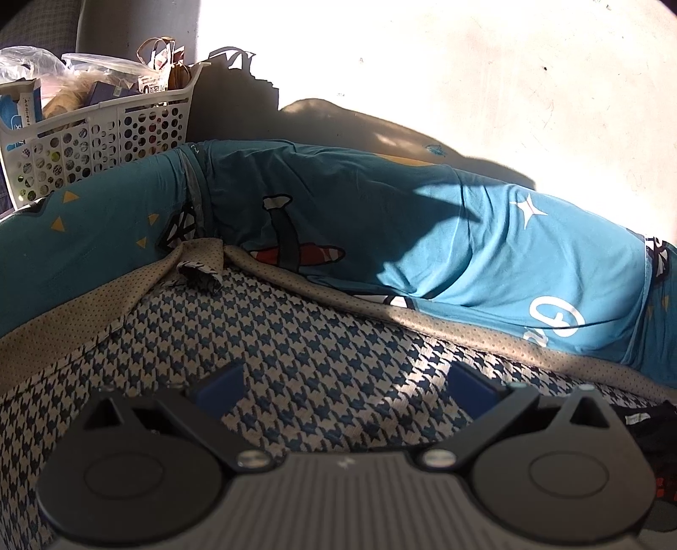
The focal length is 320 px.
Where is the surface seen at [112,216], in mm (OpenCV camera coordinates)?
(-326, -106, 343)

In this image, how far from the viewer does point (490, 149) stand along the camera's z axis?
371 mm

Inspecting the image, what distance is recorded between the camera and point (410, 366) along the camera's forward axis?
1.055 ft

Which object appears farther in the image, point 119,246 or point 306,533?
point 119,246

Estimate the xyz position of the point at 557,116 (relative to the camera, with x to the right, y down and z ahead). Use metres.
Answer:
(0.282, -0.234, 0.302)

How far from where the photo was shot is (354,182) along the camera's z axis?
0.390 m

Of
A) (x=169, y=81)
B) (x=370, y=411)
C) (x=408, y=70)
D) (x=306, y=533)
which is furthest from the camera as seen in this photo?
(x=169, y=81)

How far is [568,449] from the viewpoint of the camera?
2.05 inches

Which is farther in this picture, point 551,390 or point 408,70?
point 408,70

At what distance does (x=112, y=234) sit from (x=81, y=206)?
67 mm

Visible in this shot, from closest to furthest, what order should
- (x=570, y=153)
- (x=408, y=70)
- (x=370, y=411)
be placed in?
1. (x=370, y=411)
2. (x=570, y=153)
3. (x=408, y=70)

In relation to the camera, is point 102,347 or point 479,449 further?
point 102,347

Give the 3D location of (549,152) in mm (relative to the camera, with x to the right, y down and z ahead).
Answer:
(276, -190, 332)

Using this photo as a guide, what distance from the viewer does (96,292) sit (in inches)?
13.07

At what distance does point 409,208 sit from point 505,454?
347 mm

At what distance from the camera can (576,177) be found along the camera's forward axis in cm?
32.8

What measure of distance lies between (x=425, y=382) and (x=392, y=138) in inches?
13.39

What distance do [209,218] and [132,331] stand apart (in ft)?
0.797

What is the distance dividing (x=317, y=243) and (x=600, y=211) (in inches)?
16.36

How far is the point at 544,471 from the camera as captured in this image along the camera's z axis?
0.048 metres

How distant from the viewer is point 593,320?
0.303 metres

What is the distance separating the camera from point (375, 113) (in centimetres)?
41.5

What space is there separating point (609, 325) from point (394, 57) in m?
0.468
